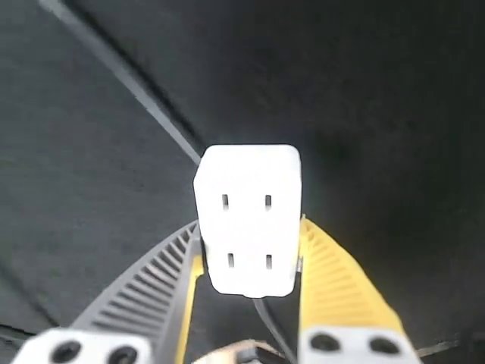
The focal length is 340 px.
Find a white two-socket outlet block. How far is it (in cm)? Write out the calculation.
Position in the image: (246, 185)
Opposite edges: (199, 221), (298, 221)
Apparent size = 298 − 199 = 99 px
True size ≈ 3.2 cm
Depth = focal length × true size ÷ apparent size = 340 × 3.2 ÷ 99 = 11.0 cm
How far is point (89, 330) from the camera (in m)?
0.08
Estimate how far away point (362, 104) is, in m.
0.13
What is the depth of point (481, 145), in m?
0.14
